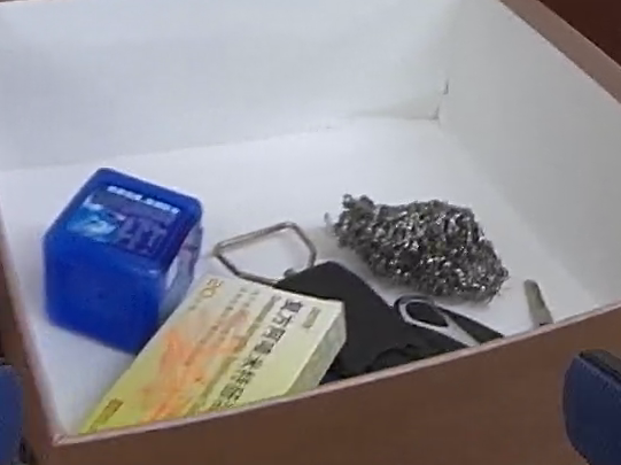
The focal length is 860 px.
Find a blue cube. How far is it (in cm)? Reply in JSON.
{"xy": [123, 257], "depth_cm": 34.4}
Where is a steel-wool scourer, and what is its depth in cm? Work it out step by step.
Pixel: (417, 245)
Edge pixels: (337, 240), (497, 254)
Span in pixels = √((497 - 337)² + (254 - 240)²) = 161 px
Physical span ≈ 8.1 cm
Depth = focal length · physical span / span in pixels = 860 · 8.1 / 161 = 43.3 cm
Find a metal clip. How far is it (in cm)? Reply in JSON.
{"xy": [263, 250], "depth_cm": 43.5}
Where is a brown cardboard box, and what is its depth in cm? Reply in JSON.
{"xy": [378, 447], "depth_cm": 25.2}
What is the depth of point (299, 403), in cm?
21.7
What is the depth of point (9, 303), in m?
0.234
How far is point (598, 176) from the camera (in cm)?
43.1
